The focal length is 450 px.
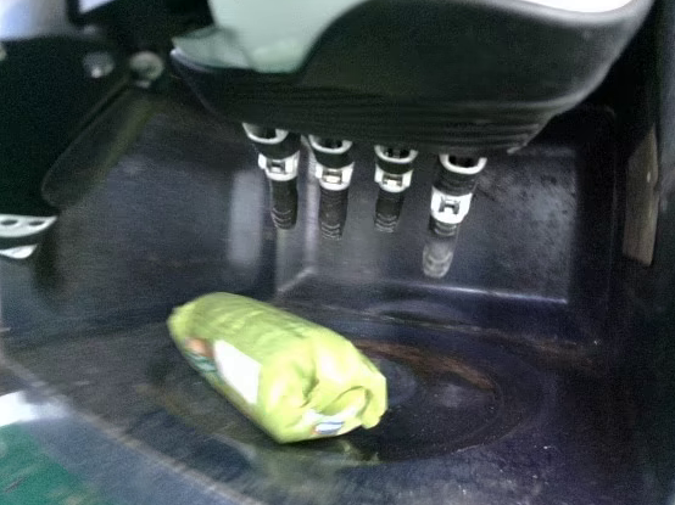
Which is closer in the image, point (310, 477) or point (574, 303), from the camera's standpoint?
point (310, 477)

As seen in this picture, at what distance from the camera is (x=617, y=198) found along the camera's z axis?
27.6 cm

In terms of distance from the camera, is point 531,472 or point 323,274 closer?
point 531,472

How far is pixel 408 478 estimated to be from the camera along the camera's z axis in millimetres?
144

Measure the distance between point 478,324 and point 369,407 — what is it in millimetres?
192

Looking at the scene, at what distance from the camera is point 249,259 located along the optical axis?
0.393m

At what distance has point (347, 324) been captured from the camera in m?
0.378

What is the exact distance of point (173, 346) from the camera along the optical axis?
261 mm

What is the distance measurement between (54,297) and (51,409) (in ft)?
0.286

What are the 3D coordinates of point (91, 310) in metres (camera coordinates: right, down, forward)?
(-0.161, 0.040, 0.265)

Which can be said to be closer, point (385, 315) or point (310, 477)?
point (310, 477)

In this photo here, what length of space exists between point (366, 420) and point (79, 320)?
0.632 ft

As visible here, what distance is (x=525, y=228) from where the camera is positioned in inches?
13.57

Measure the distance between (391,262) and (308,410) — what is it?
0.830 ft

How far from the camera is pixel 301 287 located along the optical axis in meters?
0.445

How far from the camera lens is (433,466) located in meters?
0.153

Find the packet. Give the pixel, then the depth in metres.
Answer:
(280, 368), 0.180 metres

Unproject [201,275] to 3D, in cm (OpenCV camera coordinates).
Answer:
(-10.8, 1.9, 34.6)
